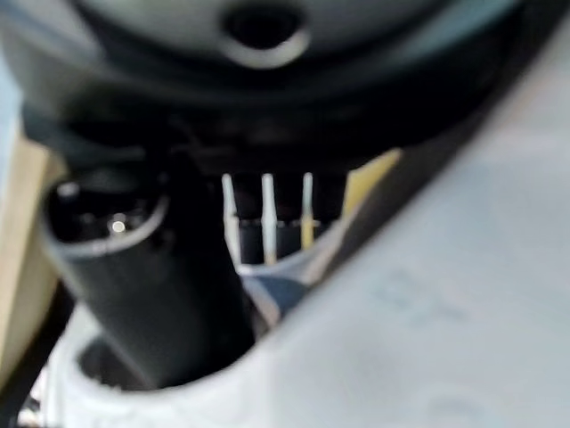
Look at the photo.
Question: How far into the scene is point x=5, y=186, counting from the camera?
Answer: 14 cm

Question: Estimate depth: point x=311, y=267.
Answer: 10 cm

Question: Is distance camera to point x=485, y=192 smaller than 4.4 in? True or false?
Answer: true

